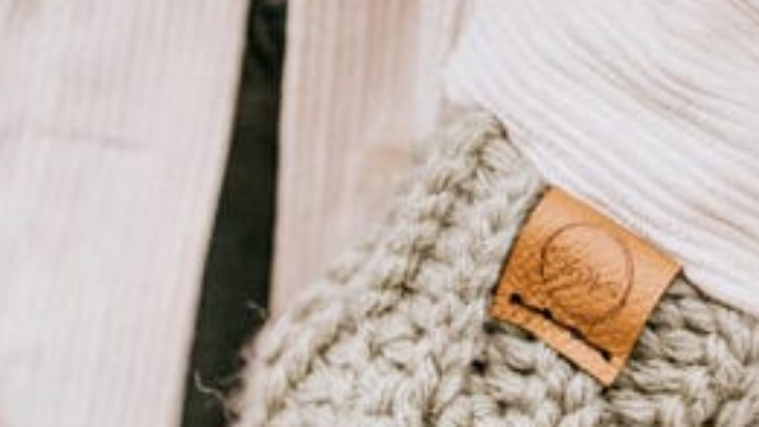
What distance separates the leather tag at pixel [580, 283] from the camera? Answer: 26.8 inches.
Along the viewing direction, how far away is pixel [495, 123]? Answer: 27.3 inches.
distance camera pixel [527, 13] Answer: 27.3 inches.
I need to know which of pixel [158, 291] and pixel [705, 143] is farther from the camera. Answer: Pixel [158, 291].
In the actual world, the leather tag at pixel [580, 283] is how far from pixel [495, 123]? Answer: 1.5 inches.
